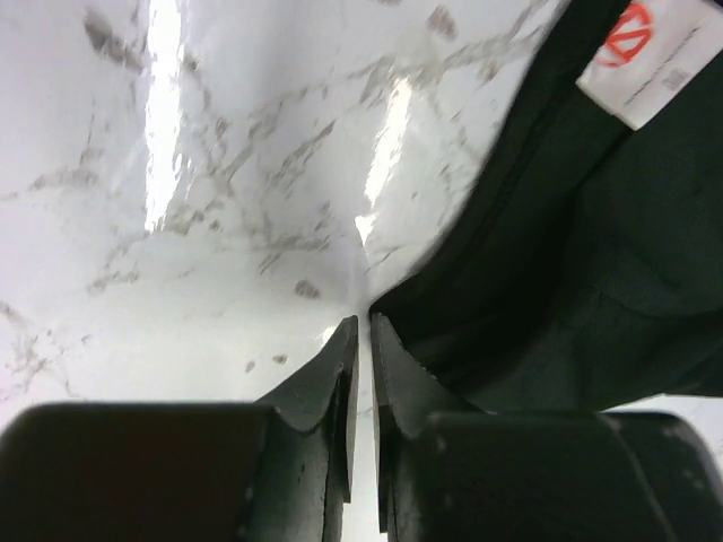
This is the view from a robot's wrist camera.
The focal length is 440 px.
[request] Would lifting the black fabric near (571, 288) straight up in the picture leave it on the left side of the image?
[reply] no
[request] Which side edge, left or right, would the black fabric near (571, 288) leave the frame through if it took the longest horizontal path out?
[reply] left
